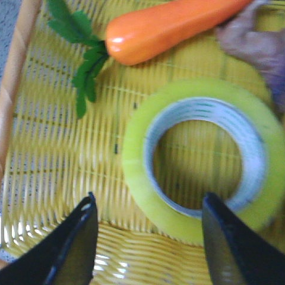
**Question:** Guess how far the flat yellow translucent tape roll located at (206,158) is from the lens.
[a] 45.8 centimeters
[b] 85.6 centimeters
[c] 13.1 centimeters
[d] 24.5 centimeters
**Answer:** d

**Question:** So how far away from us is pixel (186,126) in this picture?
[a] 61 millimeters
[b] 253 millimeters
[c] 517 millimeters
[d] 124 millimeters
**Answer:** b

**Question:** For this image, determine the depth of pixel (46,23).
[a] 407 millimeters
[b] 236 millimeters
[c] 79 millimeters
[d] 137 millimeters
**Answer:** b

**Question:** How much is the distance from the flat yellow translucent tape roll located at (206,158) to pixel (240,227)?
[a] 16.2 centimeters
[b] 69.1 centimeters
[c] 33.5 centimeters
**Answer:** a

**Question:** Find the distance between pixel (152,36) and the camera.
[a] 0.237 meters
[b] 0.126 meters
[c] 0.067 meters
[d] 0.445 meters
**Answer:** a

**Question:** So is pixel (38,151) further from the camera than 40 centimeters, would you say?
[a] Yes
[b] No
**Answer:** b

